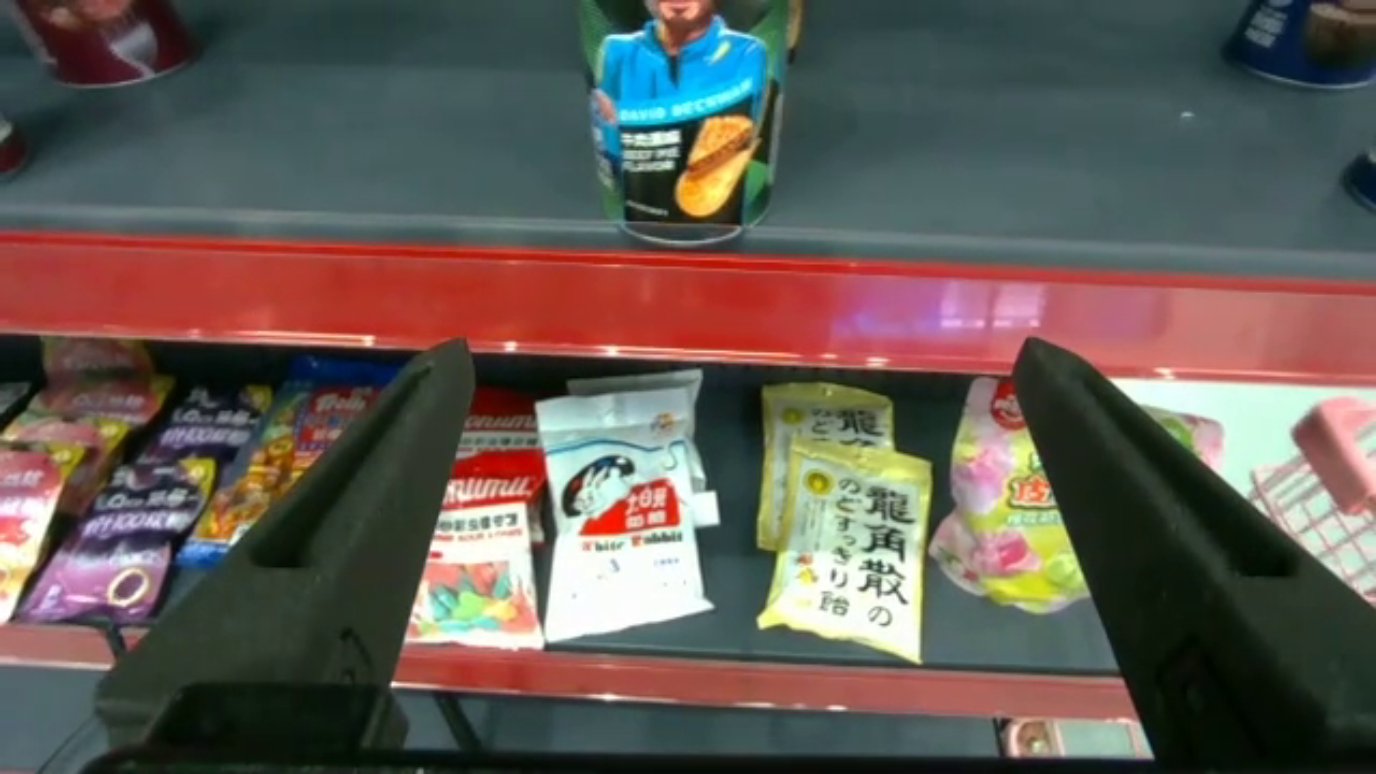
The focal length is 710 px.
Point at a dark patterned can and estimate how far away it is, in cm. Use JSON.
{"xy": [684, 56], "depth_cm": 20.7}
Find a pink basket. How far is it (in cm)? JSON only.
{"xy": [1316, 493], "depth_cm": 49.0}
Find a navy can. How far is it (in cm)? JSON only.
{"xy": [1301, 41], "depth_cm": 34.0}
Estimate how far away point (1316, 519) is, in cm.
49.3
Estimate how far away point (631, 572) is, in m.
0.596
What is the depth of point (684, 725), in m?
0.920
